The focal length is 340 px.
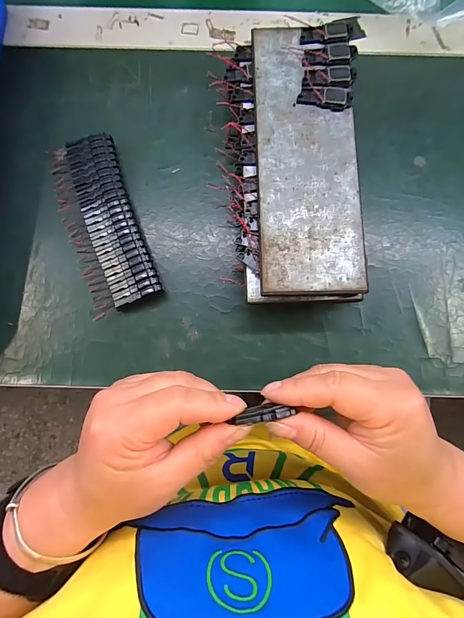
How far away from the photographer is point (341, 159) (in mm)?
238

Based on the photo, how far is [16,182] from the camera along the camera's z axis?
0.283m

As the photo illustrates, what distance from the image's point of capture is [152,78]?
299 mm

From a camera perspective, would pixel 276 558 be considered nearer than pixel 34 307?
Yes

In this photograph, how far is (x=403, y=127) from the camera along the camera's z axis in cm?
29.2

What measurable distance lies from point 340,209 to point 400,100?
0.149m

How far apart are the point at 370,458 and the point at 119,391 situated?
0.141 m

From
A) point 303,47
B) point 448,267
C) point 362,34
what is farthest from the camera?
point 362,34

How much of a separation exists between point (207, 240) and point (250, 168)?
0.065 meters

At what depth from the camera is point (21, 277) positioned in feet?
0.900

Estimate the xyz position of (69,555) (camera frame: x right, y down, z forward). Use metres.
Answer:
(-0.099, 0.150, 0.206)

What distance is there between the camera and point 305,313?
271 mm

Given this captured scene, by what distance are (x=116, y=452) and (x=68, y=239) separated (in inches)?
7.21

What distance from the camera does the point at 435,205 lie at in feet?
0.933

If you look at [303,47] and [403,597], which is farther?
[303,47]

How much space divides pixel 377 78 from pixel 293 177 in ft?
0.495

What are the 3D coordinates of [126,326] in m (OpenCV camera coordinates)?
(-0.083, 0.014, 0.267)

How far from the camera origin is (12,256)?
276 mm

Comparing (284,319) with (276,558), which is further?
(284,319)

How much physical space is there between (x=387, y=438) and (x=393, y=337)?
113mm

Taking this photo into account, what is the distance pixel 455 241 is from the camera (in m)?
0.278

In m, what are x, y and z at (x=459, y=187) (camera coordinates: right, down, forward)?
(0.192, -0.103, 0.286)

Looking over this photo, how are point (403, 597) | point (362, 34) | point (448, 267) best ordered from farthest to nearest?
point (362, 34) → point (448, 267) → point (403, 597)
